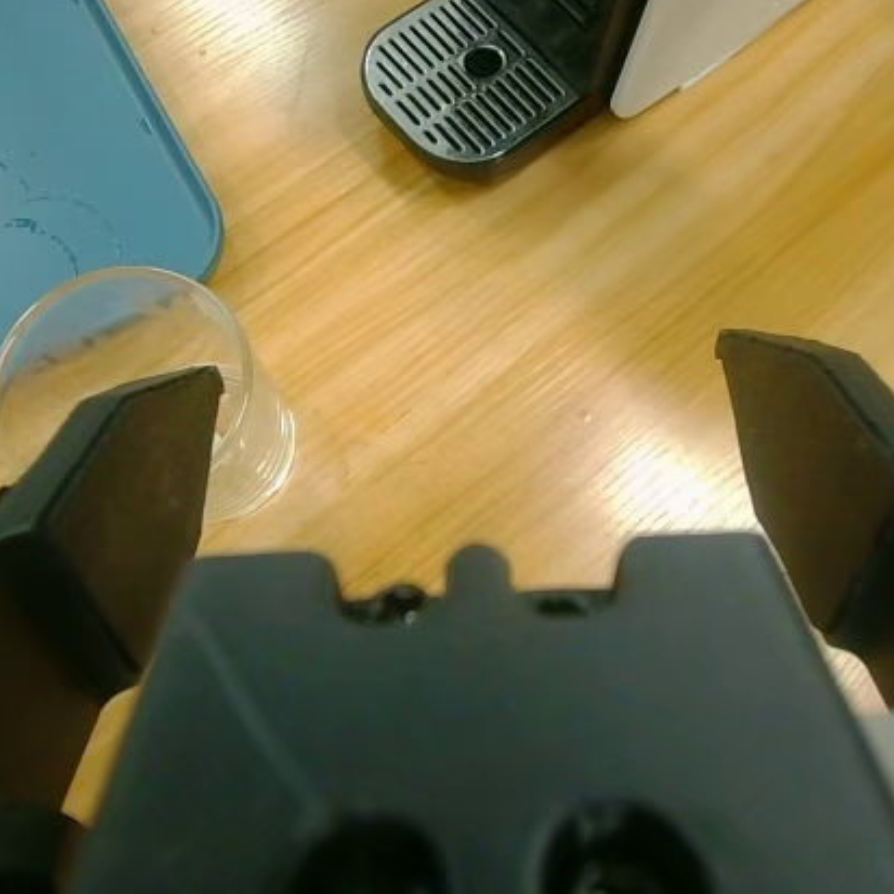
Jaw opening for the drip tray, in cm? Tell me briefly.
Answer: Close to 8.0 cm.
What's the distance from my viewpoint to the drip tray, in cm? Tell me briefly.
Answer: Maybe 28.5 cm.
